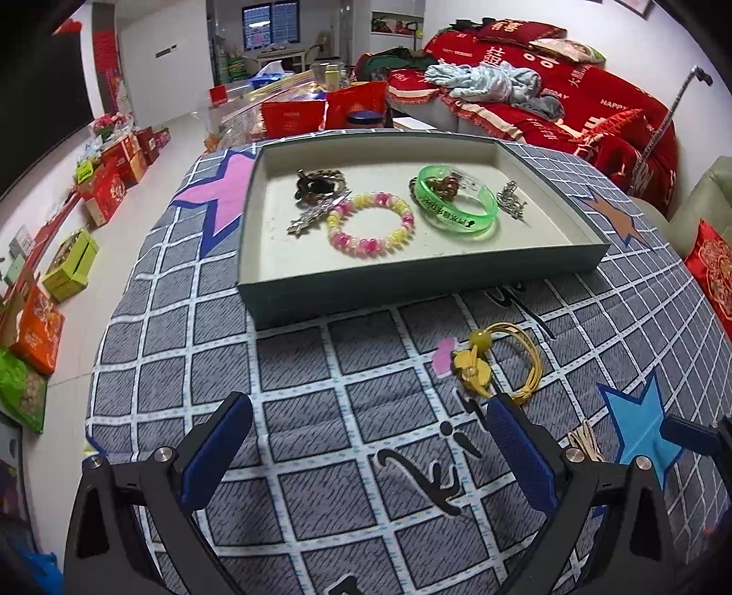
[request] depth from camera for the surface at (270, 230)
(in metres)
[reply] Roughly 0.210 m from the viewpoint.
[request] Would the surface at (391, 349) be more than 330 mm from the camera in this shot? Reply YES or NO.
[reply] NO.
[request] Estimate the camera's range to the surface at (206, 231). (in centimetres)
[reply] Maybe 21.2 cm.
